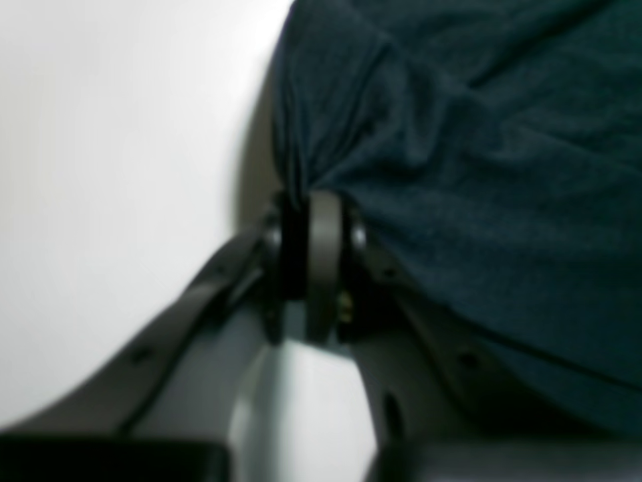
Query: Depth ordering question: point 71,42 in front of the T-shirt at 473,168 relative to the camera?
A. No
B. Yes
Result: B
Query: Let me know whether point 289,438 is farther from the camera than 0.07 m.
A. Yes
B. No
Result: A
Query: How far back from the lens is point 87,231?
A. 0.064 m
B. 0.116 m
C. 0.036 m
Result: B
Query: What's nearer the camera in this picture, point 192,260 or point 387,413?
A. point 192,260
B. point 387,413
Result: B
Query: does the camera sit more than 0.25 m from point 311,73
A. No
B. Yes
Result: A
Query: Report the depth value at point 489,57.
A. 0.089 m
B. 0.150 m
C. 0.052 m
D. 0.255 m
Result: B
